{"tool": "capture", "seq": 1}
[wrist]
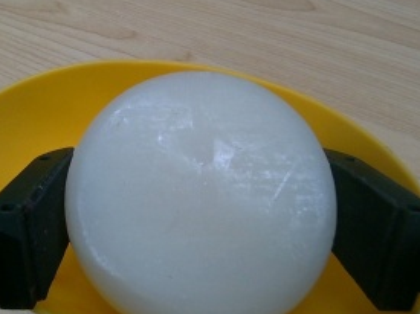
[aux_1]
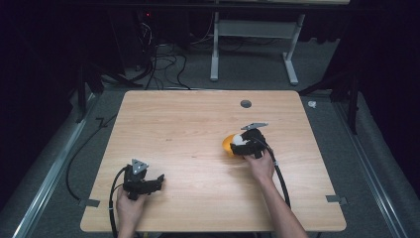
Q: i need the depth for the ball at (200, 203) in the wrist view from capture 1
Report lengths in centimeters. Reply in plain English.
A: Maybe 6.5 cm.
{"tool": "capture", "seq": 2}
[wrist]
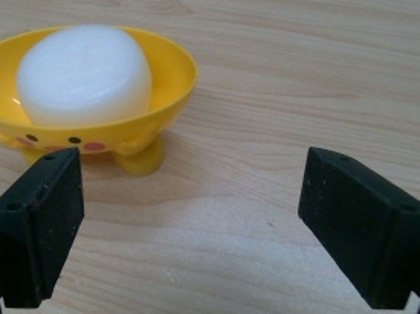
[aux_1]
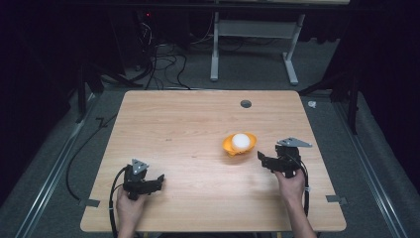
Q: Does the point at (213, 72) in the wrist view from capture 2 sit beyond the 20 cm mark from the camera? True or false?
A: true
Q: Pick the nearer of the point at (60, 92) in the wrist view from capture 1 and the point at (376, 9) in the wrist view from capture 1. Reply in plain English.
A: The point at (60, 92) in the wrist view from capture 1, by the look of it.
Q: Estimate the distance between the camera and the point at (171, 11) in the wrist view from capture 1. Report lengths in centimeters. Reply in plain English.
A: Close to 18.5 cm.
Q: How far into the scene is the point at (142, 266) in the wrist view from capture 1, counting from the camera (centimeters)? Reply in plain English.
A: About 6.2 cm from the camera.
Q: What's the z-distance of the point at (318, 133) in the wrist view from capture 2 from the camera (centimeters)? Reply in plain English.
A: 21.1 cm, roughly.
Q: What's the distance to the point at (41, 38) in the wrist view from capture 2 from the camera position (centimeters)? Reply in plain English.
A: That's 17.9 cm.
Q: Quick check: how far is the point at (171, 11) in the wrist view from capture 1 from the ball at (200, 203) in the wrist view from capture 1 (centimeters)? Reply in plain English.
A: Looks like 15.2 cm.
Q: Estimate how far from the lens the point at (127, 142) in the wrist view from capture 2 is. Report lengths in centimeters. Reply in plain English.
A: It's 15.3 cm away.
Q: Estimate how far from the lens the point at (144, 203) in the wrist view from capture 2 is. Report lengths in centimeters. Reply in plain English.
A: 18.0 cm, roughly.
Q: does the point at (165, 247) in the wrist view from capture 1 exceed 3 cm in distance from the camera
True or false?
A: true
